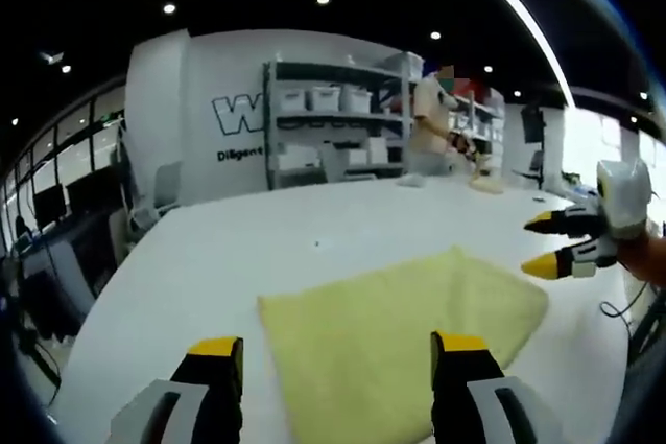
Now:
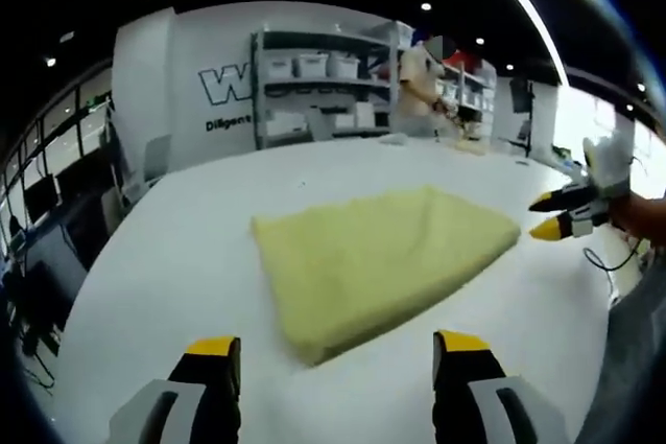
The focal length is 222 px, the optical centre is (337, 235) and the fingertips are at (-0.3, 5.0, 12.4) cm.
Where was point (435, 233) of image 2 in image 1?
[466, 314]
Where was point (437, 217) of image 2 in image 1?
[467, 295]
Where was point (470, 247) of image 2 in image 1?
[502, 330]
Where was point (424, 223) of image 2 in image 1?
[453, 300]
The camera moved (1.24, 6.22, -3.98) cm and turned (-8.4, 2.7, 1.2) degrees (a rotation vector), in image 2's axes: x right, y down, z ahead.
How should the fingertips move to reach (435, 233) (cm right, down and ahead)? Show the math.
Same point in image 1: (466, 314)
Lens distortion: too large to triangulate
Depth by eye ≈ 27.8 cm
Right of the camera ≈ 13.1 cm
Down from the camera ≈ -0.2 cm
Offset = (right, down, depth) − fingertips = (13.1, -0.2, 27.8) − (-0.3, 5.0, 12.4) = (13.4, -5.2, 15.4) cm
If I closed now, would that point be between the fingertips? no
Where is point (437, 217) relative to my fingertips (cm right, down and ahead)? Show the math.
Same point in image 1: (467, 295)
Lens distortion: too large to triangulate
Depth by eye ≈ 31.2 cm
Right of the camera ≈ 15.2 cm
Down from the camera ≈ -2.7 cm
Offset = (right, down, depth) − fingertips = (15.2, -2.7, 31.2) − (-0.3, 5.0, 12.4) = (15.5, -7.7, 18.8) cm
If I closed now, would that point be between the fingertips? no
